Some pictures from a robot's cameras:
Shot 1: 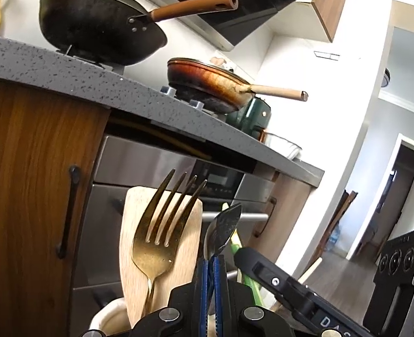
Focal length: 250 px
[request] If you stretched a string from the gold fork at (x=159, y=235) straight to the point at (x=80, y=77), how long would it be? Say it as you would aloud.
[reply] Twenty-three centimetres
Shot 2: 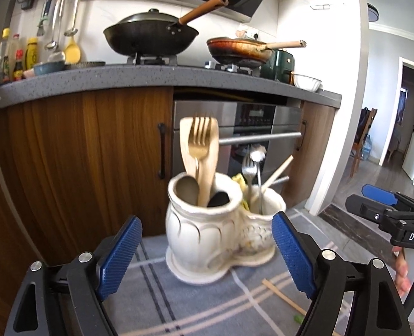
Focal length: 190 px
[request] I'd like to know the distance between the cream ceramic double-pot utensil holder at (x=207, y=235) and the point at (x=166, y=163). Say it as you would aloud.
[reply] Thirty-four centimetres
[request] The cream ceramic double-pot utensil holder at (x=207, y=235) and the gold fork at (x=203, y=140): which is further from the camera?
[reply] The gold fork
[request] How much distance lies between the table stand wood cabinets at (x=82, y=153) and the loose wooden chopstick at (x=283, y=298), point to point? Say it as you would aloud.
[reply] Forty-nine centimetres
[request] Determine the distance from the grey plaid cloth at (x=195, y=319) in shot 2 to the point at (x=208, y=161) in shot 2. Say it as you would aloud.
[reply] Twenty-two centimetres
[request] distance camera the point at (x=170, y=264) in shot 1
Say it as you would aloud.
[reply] Thirteen centimetres
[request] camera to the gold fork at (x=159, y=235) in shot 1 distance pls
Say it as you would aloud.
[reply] Thirteen centimetres
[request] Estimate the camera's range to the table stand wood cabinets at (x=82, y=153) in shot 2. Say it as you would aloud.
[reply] Thirty-seven centimetres
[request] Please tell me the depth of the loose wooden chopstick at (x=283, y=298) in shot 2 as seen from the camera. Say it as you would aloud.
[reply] Twenty-three centimetres
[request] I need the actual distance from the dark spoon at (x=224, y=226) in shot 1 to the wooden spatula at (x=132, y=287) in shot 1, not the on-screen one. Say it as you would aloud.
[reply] Six centimetres
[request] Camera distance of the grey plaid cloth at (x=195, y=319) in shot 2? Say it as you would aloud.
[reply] Twenty centimetres
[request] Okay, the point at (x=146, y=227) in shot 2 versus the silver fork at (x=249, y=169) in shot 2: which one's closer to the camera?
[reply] The silver fork at (x=249, y=169) in shot 2
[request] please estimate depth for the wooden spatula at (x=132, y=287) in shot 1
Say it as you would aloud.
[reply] Twelve centimetres
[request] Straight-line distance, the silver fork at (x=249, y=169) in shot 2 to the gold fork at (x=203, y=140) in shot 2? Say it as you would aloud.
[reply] Ten centimetres
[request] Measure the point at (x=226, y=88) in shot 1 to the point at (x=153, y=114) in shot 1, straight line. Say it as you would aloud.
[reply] Forty-three centimetres
